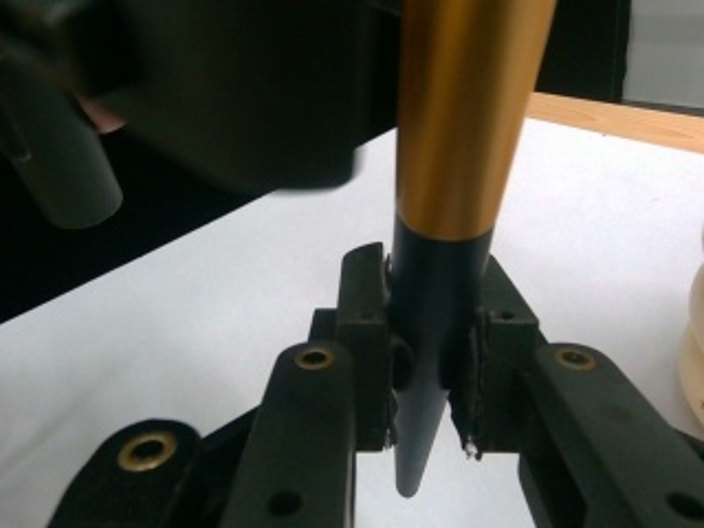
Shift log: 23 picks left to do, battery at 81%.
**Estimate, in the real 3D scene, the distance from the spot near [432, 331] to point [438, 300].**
About 0.7 centimetres, straight-line.

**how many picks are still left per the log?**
There are 23 picks left to do.

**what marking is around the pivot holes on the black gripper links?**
brass-coloured rings

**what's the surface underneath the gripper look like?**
a plain white surface

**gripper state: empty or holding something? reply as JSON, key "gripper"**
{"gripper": "holding something"}

